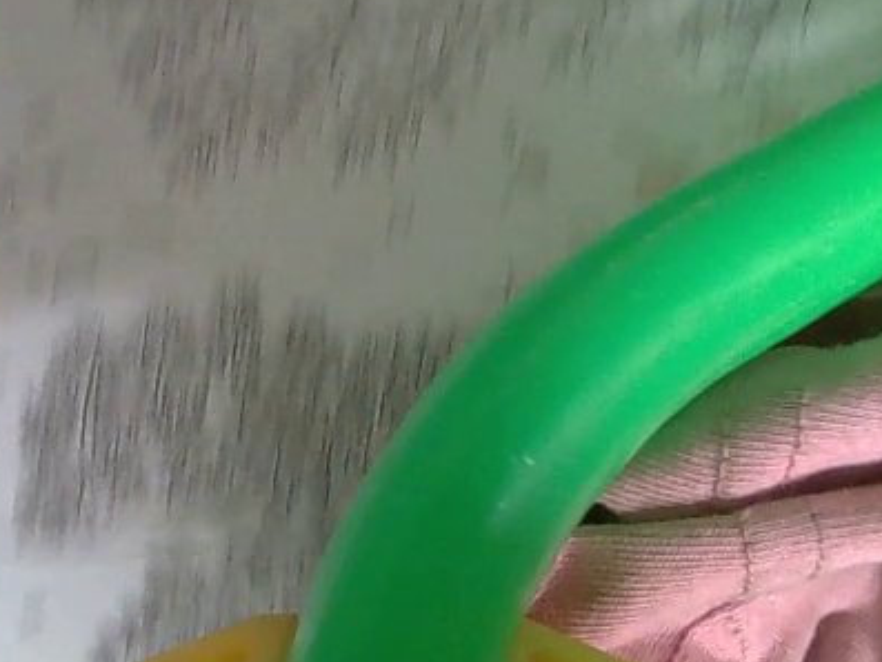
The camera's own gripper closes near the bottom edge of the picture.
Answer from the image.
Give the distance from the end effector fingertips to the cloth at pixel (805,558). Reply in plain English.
The separation between the fingertips and the cloth at pixel (805,558) measures 7 centimetres.
